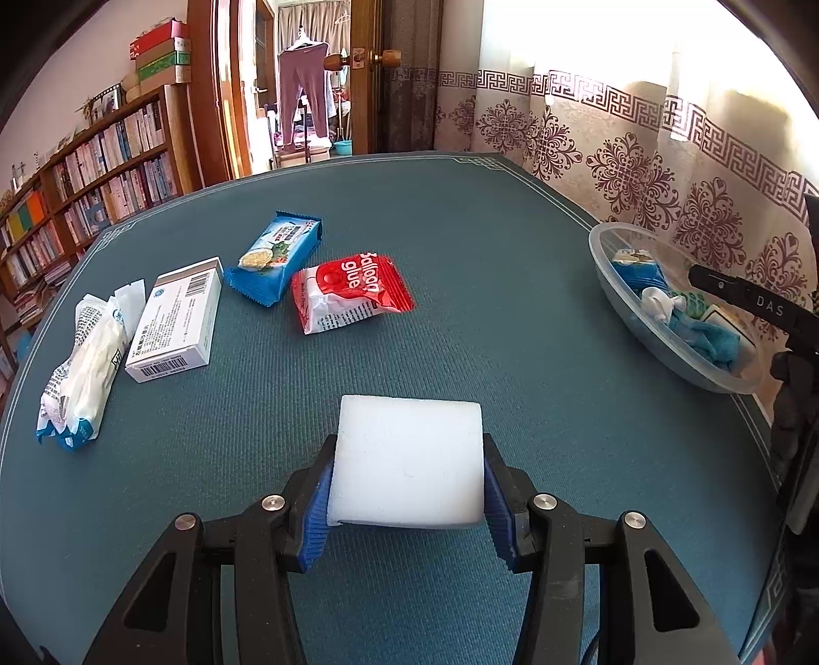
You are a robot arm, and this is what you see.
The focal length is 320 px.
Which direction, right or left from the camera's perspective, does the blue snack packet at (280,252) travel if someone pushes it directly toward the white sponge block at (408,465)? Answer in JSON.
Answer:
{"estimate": "right"}
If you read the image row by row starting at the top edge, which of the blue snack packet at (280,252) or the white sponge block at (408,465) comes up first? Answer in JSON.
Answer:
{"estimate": "the blue snack packet"}
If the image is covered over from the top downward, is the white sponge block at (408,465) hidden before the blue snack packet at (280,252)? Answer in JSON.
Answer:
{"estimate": "no"}
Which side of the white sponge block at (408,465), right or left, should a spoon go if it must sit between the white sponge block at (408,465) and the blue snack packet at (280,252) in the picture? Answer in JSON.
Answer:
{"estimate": "left"}
